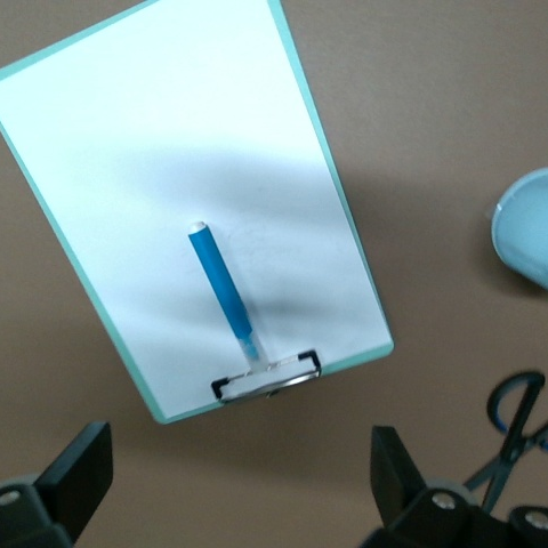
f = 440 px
> Needed: the hand-frame displacement taking the fingertips to the marker near x=201, y=239.
left by 0.043 meters / up by 0.067 meters / forward by 0.180 meters
> How far do I shift left or right to line up with the scissors near x=516, y=444?
right by 0.229 meters
> From the fingertips, how far forward (along the gripper axis) is the scissors near x=516, y=444?
0.213 meters
